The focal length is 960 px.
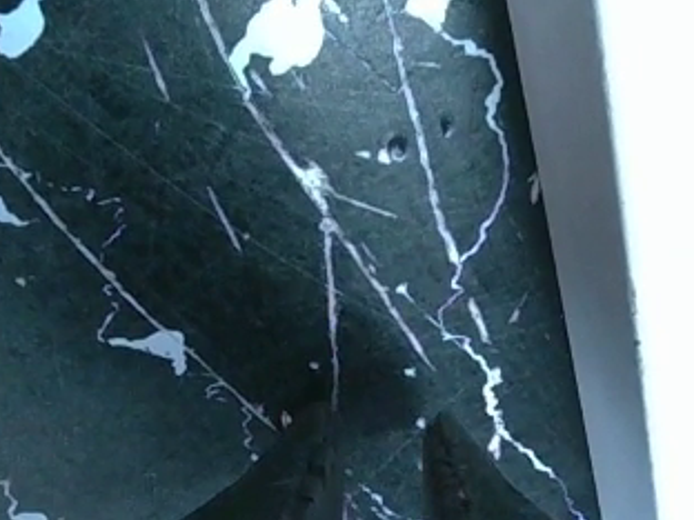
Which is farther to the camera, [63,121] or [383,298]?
[383,298]

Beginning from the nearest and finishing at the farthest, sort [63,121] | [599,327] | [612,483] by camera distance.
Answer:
[63,121]
[599,327]
[612,483]

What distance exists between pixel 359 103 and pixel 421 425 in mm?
58

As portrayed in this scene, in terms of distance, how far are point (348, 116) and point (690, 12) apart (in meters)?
0.043

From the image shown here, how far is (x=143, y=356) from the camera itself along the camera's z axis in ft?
0.436

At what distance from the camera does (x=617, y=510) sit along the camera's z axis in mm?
158

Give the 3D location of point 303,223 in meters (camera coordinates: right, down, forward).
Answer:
(-0.006, -0.005, 0.129)

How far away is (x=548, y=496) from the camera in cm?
17.4

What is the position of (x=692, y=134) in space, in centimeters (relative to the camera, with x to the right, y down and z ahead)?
(3.9, -1.4, 10.8)

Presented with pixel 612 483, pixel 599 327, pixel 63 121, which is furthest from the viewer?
pixel 612 483

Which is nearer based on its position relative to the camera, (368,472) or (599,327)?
(599,327)

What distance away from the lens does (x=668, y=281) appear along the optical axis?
0.390 ft

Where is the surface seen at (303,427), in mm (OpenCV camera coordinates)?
(-6, 22, 127)

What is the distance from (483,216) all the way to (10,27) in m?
0.067

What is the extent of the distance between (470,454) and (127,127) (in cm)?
5.7

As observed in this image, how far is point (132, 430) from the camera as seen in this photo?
13.9cm

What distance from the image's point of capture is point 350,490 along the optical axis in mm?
158

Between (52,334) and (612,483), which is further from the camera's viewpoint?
(612,483)

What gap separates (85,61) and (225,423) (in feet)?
0.191

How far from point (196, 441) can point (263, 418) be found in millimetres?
10

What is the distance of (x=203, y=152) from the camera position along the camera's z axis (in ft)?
0.393

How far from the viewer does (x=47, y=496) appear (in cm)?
14.1

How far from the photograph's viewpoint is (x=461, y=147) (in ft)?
0.427
